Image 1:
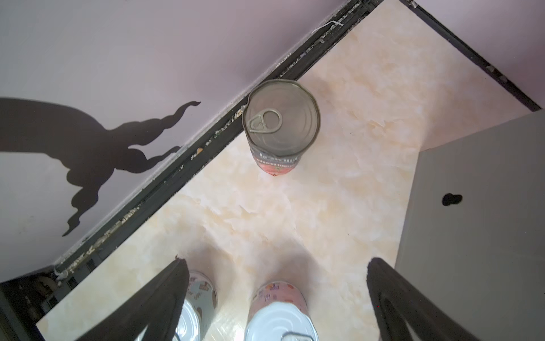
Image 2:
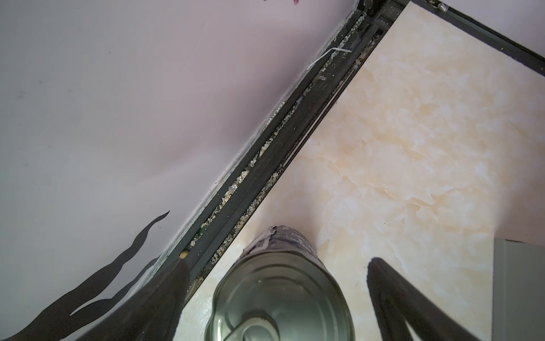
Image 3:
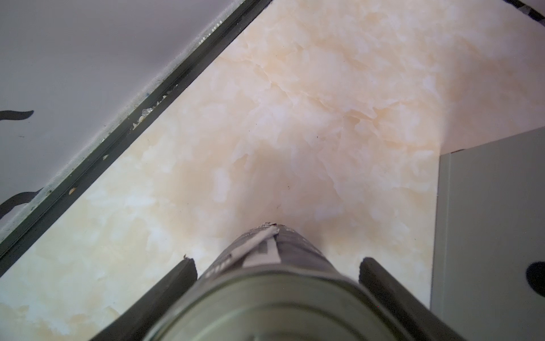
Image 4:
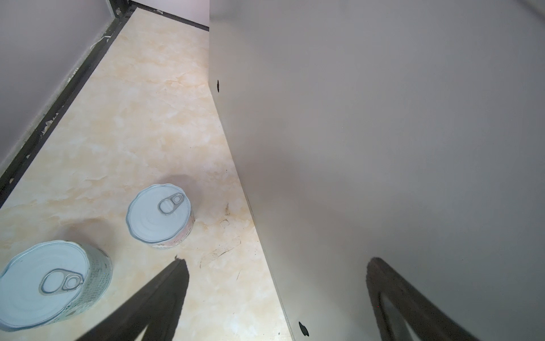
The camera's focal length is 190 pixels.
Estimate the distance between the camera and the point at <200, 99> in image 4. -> Depth: 418 mm.
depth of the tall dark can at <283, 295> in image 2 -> Close to 97 mm.
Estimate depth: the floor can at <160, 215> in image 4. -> Around 247 mm.
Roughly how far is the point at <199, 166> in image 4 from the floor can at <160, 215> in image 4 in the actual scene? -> Close to 121 mm.
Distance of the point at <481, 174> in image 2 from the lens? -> Its depth is about 204 mm.
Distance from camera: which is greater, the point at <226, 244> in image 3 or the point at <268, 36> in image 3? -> the point at <268, 36> in image 3
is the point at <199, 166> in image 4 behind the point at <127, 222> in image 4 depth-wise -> Yes
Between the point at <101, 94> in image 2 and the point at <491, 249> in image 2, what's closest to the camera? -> Looks like the point at <101, 94> in image 2.
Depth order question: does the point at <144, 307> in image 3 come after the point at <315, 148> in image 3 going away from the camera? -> No
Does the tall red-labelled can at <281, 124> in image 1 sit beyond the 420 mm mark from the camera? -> No
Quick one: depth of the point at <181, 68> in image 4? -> Approximately 438 mm.
